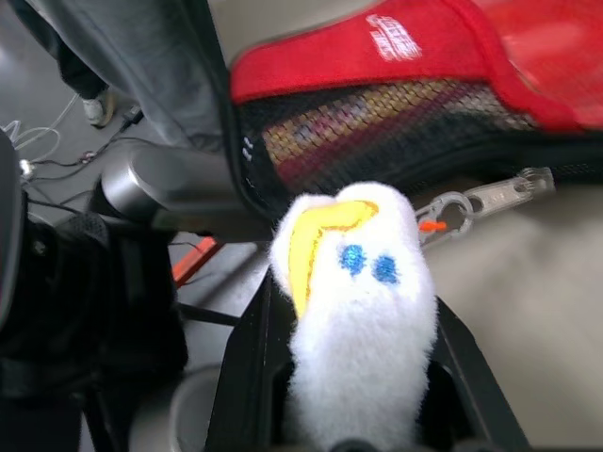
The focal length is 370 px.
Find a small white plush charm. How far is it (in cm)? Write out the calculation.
Location: (349, 263)
Edge pixels: (298, 323), (436, 311)
Apparent span = sqrt((436 - 298)^2 + (323 - 311)^2) = 139 px
True span: about 2.5 cm
Distance = focal length * true span / apparent span = 370 * 2.5 / 139 = 6.7 cm
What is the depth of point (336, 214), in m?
0.072
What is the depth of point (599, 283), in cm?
12.6
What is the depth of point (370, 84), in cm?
15.1
